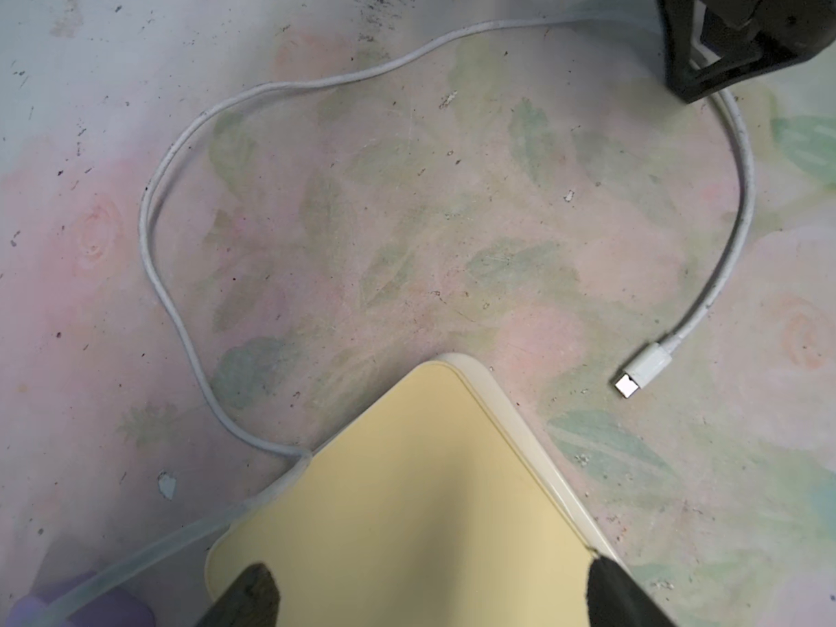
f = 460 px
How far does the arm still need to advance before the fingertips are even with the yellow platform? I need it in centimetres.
4.8
